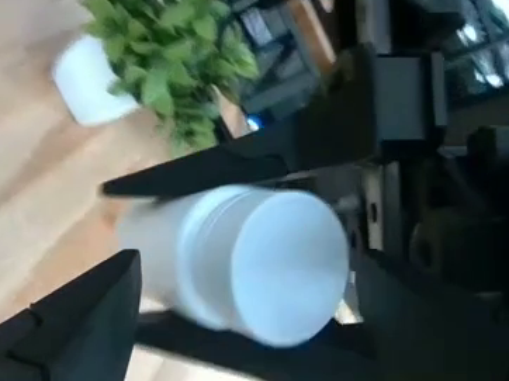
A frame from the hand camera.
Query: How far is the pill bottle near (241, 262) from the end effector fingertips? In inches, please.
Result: 0.3 inches
